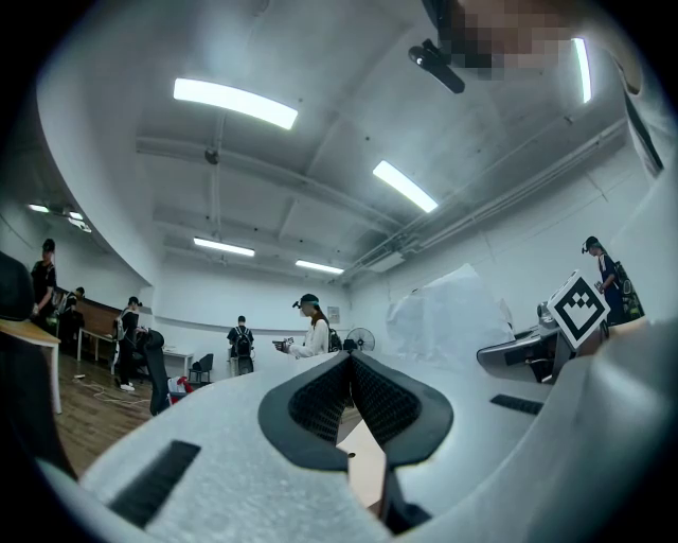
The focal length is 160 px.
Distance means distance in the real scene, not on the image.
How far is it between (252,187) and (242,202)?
43.6cm

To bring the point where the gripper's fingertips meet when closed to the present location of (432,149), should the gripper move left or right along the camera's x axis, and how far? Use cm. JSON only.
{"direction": "right", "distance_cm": 143.8}

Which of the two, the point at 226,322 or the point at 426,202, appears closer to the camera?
the point at 426,202

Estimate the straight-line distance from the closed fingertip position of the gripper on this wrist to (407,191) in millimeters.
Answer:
2292

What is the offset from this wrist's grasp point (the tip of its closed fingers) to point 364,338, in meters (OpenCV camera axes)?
(0.595, 1.947, 4.507)

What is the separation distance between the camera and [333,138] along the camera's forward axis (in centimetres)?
193.7

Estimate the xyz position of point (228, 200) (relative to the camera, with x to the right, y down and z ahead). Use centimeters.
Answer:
(-222.2, -136.8, 251.5)

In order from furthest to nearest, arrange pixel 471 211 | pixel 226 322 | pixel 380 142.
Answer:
pixel 226 322
pixel 471 211
pixel 380 142

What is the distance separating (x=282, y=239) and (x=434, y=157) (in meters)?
3.573

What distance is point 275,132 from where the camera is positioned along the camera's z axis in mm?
1720

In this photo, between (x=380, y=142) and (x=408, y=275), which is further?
(x=408, y=275)

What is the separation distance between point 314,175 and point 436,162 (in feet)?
7.138

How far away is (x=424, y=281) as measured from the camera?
3553 millimetres

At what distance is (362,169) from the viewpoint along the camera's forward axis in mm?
2426

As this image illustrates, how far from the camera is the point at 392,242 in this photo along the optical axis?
365.4 centimetres

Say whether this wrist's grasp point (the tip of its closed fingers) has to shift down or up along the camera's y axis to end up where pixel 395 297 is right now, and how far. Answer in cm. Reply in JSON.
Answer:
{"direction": "down", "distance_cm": 61.2}

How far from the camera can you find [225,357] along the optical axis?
3.117 m

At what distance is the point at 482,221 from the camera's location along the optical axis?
2581 millimetres

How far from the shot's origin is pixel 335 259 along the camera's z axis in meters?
4.365

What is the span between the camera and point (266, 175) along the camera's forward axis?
85.42 inches

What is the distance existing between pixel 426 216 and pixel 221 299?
17.318 ft

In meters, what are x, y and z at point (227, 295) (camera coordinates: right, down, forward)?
(-3.088, 0.598, 3.642)

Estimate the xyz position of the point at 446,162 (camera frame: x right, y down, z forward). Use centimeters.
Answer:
(181.7, -197.0, 225.7)

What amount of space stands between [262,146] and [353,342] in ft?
16.869

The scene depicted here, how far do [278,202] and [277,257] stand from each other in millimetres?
1847

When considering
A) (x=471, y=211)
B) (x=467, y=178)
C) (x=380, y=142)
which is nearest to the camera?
(x=380, y=142)

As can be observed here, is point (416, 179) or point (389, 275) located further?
point (389, 275)
